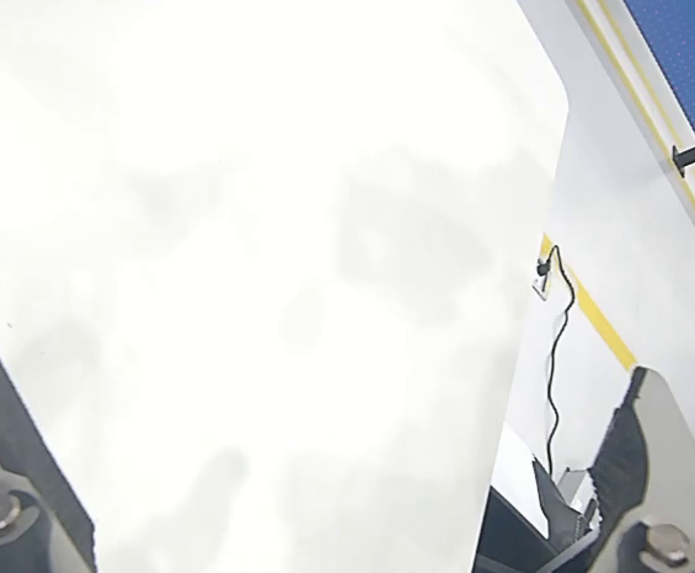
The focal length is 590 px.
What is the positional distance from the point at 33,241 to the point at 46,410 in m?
0.061

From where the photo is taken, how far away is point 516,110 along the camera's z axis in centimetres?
56.7

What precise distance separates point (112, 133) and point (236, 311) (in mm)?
90

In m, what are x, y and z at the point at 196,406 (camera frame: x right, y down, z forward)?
(-0.062, 0.049, 0.239)

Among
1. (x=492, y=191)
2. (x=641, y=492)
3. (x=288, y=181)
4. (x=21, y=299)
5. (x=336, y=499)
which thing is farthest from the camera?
(x=492, y=191)

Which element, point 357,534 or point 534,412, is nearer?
point 357,534

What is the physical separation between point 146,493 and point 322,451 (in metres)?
0.093

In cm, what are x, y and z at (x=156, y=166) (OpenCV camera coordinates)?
(-8.2, -5.2, 25.9)

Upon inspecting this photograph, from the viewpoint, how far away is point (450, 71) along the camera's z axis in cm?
49.2

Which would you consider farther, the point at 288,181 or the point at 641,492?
the point at 288,181

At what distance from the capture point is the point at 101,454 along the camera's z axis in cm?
20.5

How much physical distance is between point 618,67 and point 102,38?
10.127 ft

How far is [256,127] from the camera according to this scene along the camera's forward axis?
0.311 m

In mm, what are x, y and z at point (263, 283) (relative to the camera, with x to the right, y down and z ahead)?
(-40, -1, 285)

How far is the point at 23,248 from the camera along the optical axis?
0.208 m

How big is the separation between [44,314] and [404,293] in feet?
0.694

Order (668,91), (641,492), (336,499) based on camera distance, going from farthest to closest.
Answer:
(668,91), (336,499), (641,492)

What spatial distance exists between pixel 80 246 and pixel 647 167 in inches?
121.67

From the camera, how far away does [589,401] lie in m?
1.766

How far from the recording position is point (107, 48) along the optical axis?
0.259 metres

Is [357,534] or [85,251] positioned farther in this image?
[357,534]

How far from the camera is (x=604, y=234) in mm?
2245

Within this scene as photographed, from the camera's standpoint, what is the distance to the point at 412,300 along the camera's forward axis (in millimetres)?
368
